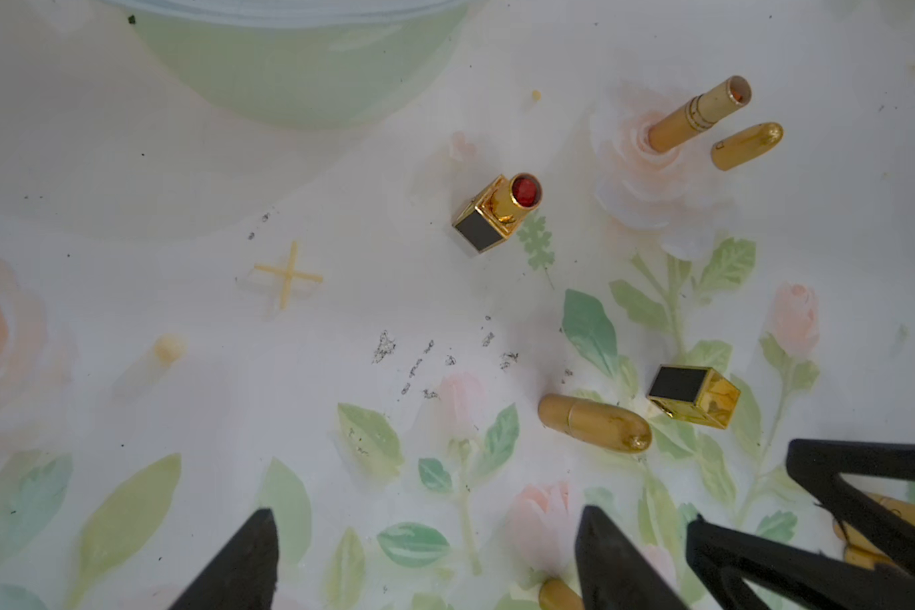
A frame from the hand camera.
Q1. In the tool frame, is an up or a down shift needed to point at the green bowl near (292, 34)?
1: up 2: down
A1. 1

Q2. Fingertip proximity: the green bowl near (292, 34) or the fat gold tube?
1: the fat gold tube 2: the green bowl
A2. 1

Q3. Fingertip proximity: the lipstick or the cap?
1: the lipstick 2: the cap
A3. 1

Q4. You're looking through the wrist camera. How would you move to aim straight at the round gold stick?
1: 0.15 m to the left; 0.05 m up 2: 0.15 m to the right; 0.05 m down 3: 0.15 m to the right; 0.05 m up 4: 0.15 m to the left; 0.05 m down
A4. 3

